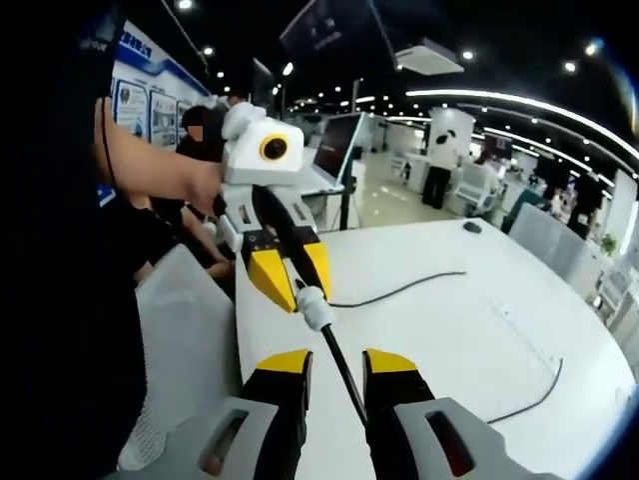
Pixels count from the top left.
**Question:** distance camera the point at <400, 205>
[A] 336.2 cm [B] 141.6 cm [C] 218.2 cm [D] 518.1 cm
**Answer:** [A]

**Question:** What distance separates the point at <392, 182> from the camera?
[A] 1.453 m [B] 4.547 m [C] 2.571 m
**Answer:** [B]

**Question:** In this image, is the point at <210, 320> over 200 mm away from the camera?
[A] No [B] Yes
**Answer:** [B]

